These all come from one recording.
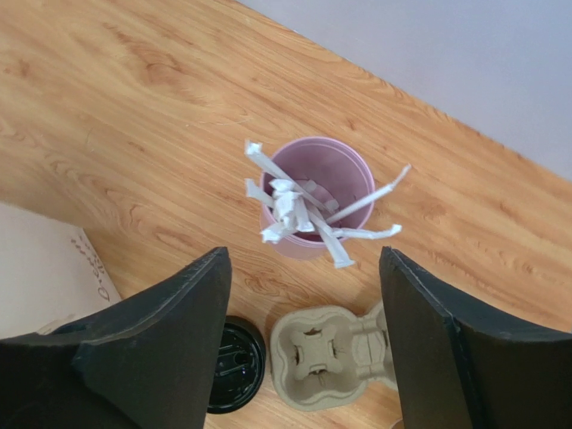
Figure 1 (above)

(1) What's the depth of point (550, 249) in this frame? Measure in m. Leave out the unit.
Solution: 0.522
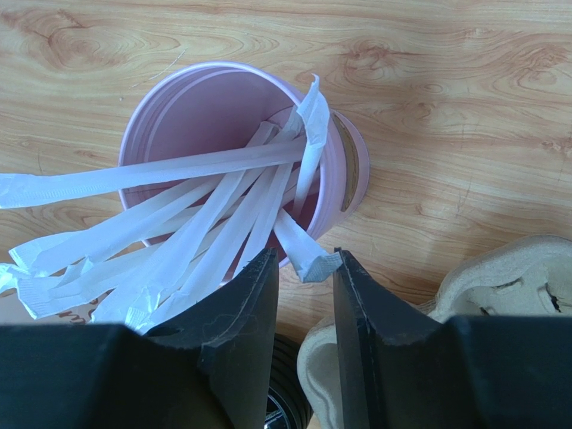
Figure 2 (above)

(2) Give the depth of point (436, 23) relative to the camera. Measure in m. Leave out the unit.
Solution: 0.276
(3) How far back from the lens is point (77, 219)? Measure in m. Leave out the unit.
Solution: 0.413
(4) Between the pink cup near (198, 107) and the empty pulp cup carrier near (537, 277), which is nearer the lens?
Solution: pink cup
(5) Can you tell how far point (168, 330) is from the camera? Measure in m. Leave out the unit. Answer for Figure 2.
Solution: 0.072
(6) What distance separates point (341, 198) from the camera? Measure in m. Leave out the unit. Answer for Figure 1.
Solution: 0.442
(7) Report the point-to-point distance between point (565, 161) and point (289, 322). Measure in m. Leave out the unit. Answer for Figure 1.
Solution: 0.440
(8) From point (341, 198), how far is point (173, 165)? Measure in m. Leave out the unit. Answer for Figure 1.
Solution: 0.225
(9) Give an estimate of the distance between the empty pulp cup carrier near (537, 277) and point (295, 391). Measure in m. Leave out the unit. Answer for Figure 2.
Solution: 0.195
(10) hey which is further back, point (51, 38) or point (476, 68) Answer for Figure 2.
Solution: point (51, 38)
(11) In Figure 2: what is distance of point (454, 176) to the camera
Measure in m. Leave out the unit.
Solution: 0.286
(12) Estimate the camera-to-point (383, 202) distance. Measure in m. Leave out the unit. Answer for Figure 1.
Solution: 0.518
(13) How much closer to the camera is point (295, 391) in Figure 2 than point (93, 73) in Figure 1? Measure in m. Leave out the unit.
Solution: 0.232
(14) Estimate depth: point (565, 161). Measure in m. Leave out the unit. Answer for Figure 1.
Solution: 0.511
